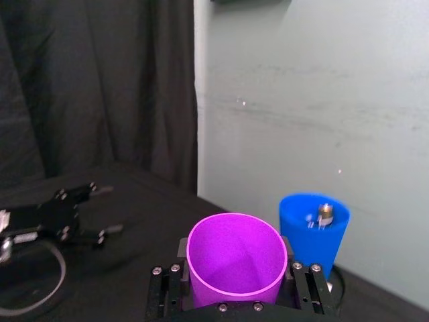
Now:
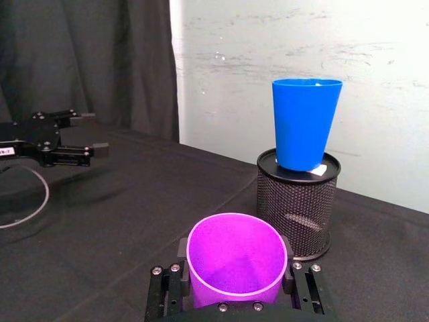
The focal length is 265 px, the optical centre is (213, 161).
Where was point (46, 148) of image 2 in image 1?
[64, 236]
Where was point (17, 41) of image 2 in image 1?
[52, 91]
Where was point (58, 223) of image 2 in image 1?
[73, 297]
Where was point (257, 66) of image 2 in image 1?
[276, 114]
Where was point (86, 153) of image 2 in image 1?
[101, 239]
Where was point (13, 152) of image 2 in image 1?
[35, 237]
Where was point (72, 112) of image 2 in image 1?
[91, 187]
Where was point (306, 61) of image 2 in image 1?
[326, 116]
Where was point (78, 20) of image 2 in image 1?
[107, 69]
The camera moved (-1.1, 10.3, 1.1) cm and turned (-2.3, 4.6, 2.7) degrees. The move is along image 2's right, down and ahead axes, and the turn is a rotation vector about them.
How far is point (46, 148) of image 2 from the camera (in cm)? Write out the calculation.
Match in image 1: (64, 236)
Lens distortion: small
Corrected for the turn = (64, 236) rotated by (2.3, -4.6, -2.7) degrees = (40, 236)
Parallax in y = 236 - 148 = 88 px
Pixels from centre = 236 - 161 = 75 px
Depth = (focal length × move down - pixels from centre × move ahead) / parallax = (265 × 10.3 - 75 × 1.1) / 88 = (2729.5 - 82.5) / 88 = 2647 / 88 = 30.1 cm
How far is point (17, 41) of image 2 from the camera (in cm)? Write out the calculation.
Match in image 1: (52, 91)
Lens distortion: small
Corrected for the turn = (52, 91) rotated by (2.3, -4.6, -2.7) degrees = (16, 84)
Parallax in y = 84 - 41 = 43 px
Pixels from centre = 84 - 161 = -77 px
Depth = (focal length × move down - pixels from centre × move ahead) / parallax = (265 × 10.3 - (-77) × 1.1) / 43 = (2729.5 - (-84.7)) / 43 = 2814.2 / 43 = 65.4 cm
